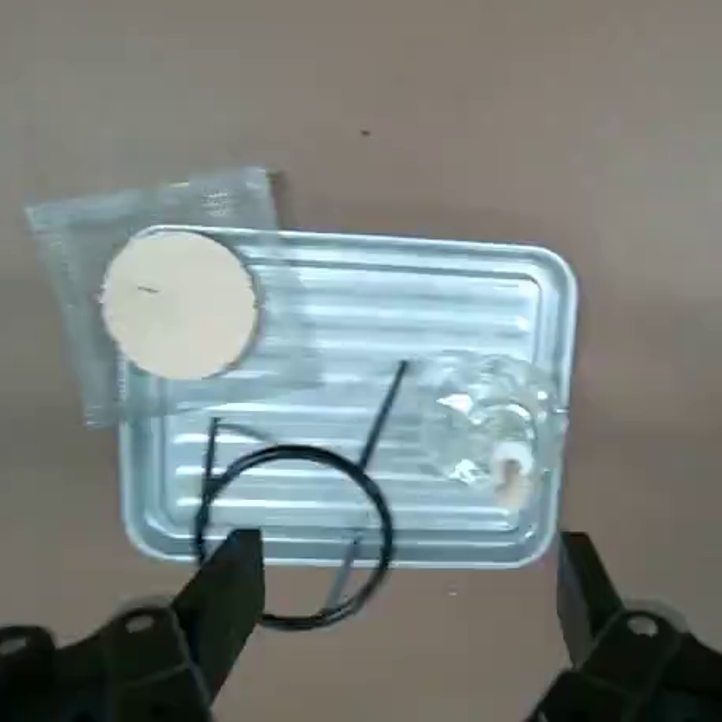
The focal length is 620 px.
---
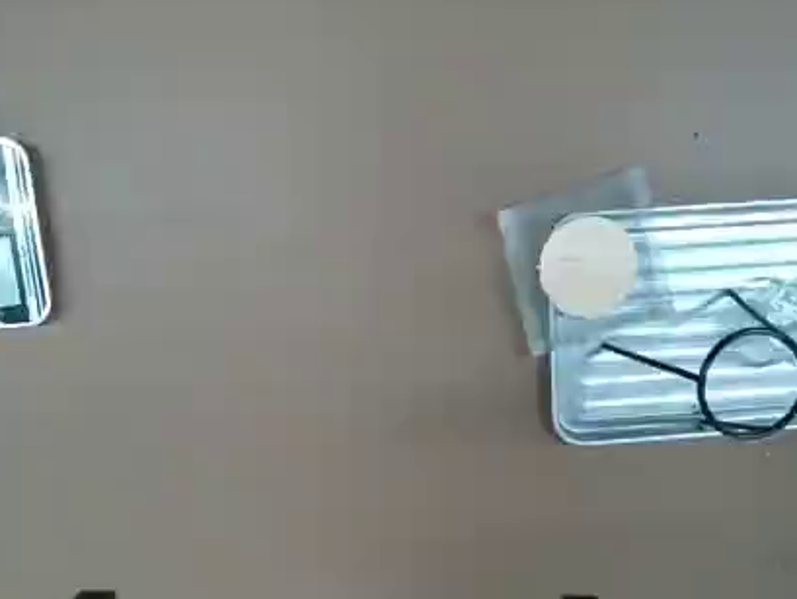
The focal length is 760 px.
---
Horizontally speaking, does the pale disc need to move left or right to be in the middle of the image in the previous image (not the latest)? right
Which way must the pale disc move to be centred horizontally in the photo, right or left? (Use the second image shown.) left
